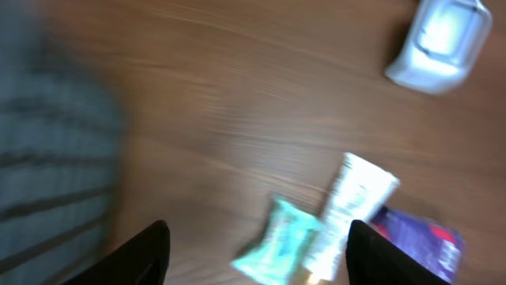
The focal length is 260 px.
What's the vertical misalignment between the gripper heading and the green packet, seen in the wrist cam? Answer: down by 24.1 cm
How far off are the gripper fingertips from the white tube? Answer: roughly 34.6 cm
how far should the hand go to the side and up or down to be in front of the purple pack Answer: right by 25.0 cm, down by 21.2 cm
